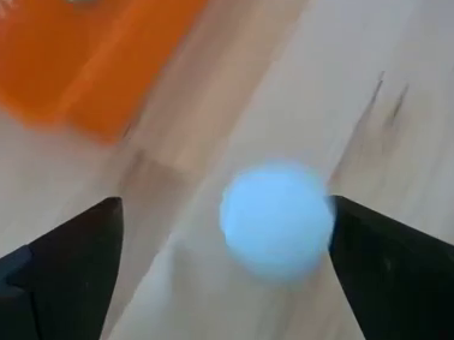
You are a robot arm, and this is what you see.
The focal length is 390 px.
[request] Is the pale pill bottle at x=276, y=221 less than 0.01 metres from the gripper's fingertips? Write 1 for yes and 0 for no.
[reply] 0
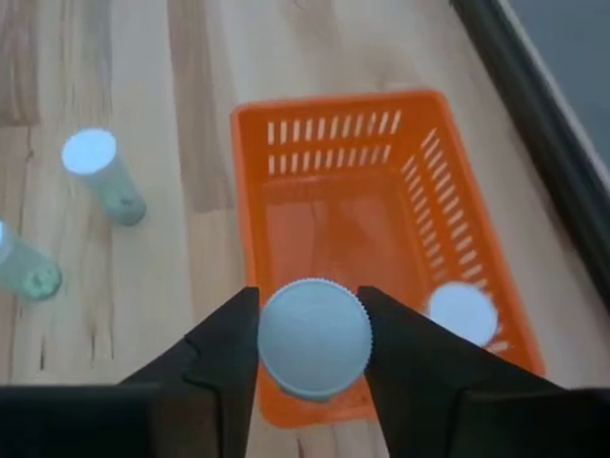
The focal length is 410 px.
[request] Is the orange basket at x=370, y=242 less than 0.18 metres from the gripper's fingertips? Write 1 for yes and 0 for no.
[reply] 1
